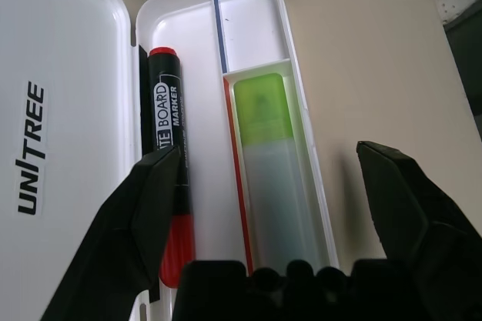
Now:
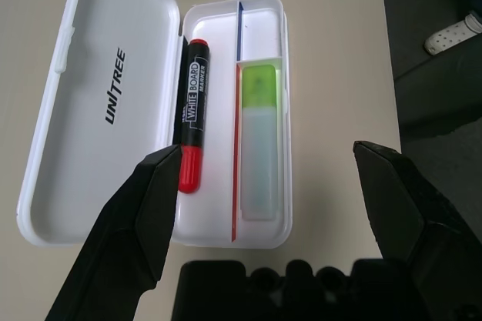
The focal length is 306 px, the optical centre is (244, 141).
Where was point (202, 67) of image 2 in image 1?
[172, 88]
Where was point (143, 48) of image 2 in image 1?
[77, 75]
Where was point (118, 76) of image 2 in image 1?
[36, 129]
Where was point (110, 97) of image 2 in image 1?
[23, 169]
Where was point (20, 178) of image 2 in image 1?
out of view
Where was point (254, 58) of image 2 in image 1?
[248, 65]
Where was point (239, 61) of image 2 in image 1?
[226, 73]
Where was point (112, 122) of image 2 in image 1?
[32, 211]
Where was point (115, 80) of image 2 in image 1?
[31, 137]
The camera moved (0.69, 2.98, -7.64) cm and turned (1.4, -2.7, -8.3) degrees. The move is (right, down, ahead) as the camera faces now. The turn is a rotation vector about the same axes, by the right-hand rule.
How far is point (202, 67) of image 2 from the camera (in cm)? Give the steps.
Match in image 1: (172, 88)
Lens distortion: small
Without the rotation = (172, 88) rotated by (-1.4, 2.7, 8.3) degrees = (195, 87)
Parallax in y = 87 - 67 = 20 px
Pixels from centre = 87 - 141 = -54 px
Depth = (focal length * move down - pixels from centre * move ahead) / parallax = (306 * 2.98 - (-54) * (-7.64)) / 20 = (911.88 - 412.56) / 20 = 499.32 / 20 = 25.0 cm
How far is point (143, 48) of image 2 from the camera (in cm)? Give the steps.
Match in image 1: (77, 75)
Lens distortion: small
Without the rotation = (77, 75) rotated by (-1.4, 2.7, 8.3) degrees = (106, 63)
Parallax in x = 106 - 143 = -37 px
Pixels from centre = 106 - 244 = -138 px
Depth = (focal length * move right - pixels from centre * move ahead) / parallax = (306 * 0.69 - (-138) * (-7.64)) / (-37) = (211.14 - 1054.32) / (-37) = -843.18 / (-37) = 22.8 cm
